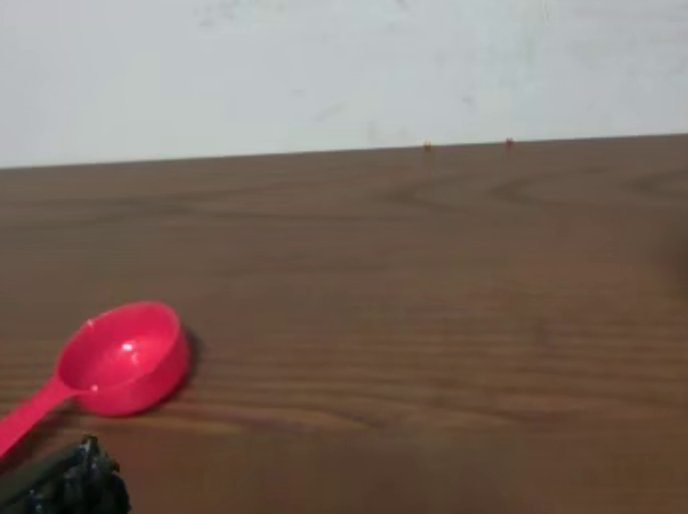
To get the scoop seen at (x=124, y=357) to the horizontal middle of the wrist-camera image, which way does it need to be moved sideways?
right
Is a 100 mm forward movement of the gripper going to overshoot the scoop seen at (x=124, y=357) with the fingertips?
no
